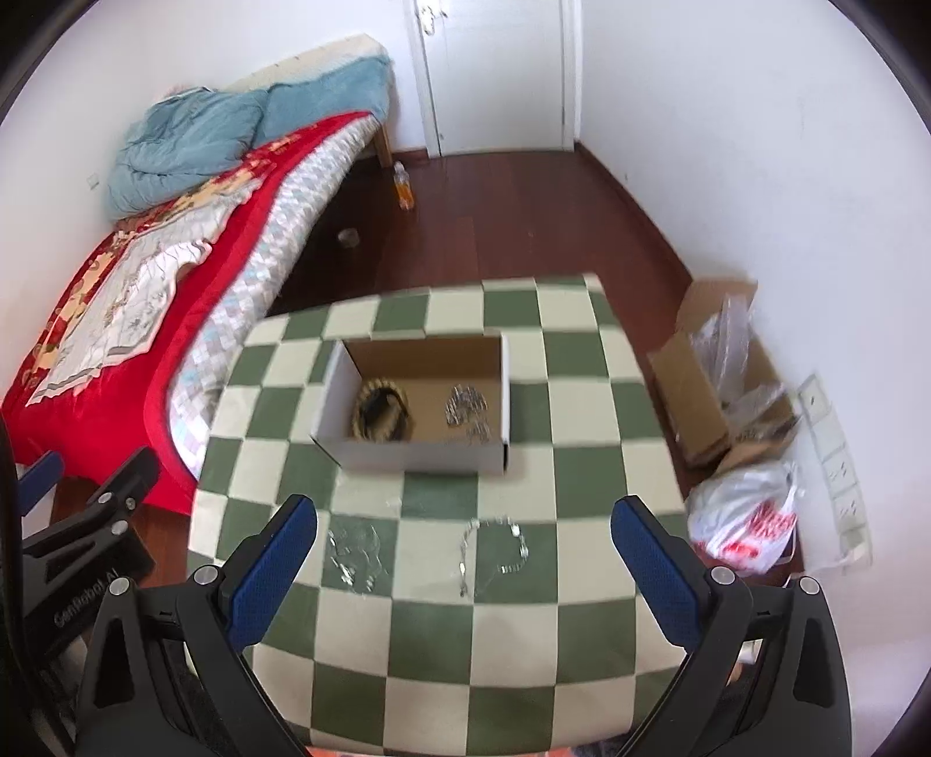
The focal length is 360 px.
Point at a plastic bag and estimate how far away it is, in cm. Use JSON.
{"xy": [742, 513], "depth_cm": 51.5}
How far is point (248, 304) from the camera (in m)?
0.548
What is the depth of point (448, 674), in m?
0.240
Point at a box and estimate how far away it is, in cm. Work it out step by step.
Pixel: (428, 366)
Opposite edges: (410, 339), (410, 470)
Size in pixels = 470 - 339 = 131 px
True size ≈ 13.1 cm
Depth = focal length · true size / size in pixels = 360 · 13.1 / 131 = 36.0 cm
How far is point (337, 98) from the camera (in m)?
1.228
